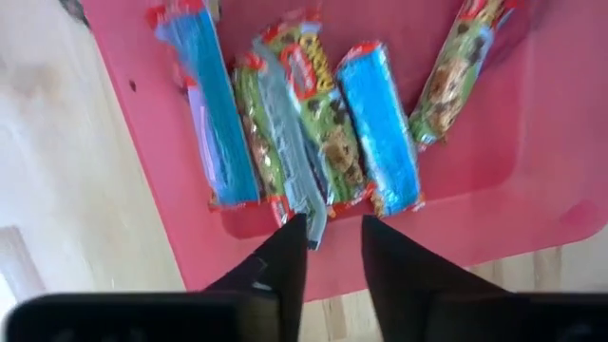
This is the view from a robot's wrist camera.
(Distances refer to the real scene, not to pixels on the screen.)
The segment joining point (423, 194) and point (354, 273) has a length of 3.2in.
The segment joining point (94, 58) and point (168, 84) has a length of 2.0in.
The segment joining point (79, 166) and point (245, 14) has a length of 5.7in.
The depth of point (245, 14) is 7.2in.
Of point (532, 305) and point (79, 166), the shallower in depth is point (532, 305).
